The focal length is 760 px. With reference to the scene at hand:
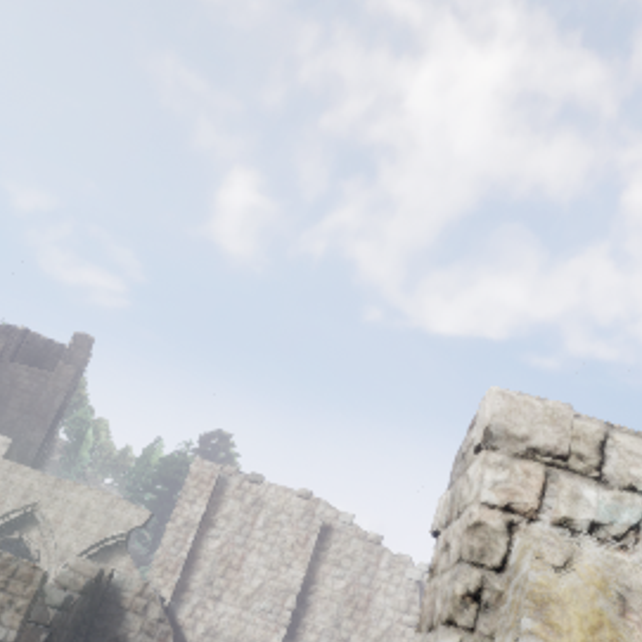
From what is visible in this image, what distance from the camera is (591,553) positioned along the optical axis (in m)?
3.80

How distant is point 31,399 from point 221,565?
2734cm

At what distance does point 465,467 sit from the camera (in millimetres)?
5122

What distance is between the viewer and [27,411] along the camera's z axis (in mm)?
53639

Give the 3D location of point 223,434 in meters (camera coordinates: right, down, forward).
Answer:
(-9.54, 12.02, 76.52)

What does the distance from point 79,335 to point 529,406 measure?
59702 mm

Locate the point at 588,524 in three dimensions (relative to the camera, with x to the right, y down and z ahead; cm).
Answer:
(158, 122, 430)

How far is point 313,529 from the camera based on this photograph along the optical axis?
106ft

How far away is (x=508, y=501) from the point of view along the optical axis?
173 inches

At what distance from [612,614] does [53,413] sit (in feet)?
178

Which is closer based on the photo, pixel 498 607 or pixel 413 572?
pixel 498 607

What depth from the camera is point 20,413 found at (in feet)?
175

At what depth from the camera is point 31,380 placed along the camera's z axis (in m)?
54.4

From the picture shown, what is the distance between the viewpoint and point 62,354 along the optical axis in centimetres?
6491

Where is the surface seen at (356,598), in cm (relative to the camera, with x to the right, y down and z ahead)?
(161, 1204, 3159)

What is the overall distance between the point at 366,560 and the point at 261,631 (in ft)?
17.3

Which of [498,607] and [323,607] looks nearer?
[498,607]

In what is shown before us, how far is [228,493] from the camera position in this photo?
110 feet

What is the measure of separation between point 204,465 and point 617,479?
100ft

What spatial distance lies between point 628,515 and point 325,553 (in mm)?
29587
